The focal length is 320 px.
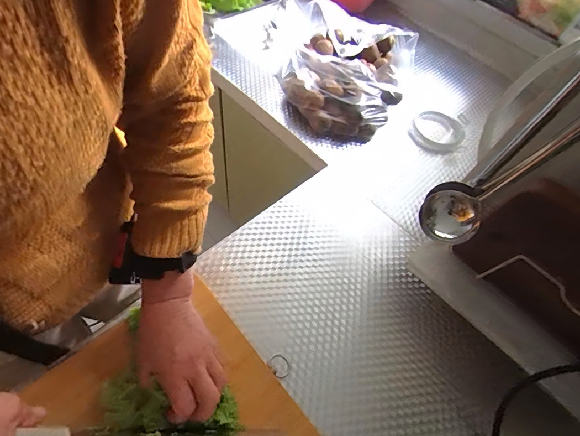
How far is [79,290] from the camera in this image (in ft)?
1.054

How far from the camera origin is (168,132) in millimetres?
287

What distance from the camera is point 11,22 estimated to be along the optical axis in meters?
0.145

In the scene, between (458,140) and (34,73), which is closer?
(34,73)

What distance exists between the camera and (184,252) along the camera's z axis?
32.0 centimetres

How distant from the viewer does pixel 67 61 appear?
17.4 centimetres

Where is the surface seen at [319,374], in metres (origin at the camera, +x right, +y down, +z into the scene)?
(0.036, 0.193, 0.400)

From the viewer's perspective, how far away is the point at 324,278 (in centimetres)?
46.6

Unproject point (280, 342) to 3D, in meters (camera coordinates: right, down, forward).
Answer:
(-0.012, 0.159, 0.416)

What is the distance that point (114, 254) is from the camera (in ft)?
1.134

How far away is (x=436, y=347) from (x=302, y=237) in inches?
9.17

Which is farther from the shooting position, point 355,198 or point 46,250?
point 355,198

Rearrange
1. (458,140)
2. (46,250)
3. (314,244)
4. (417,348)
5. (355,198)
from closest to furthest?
(46,250)
(417,348)
(314,244)
(355,198)
(458,140)

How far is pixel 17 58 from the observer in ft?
0.504

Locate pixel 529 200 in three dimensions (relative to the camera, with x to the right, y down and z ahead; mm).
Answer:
(238, -18, 323)

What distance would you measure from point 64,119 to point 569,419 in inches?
23.32

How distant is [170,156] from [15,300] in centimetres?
17.3

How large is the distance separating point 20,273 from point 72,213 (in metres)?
0.059

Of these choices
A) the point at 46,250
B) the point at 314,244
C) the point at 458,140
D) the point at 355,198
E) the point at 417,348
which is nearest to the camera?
the point at 46,250

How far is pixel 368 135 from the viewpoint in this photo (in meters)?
0.606

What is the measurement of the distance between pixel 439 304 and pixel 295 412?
248 mm

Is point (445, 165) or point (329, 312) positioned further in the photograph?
point (445, 165)

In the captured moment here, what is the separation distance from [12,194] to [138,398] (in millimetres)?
256
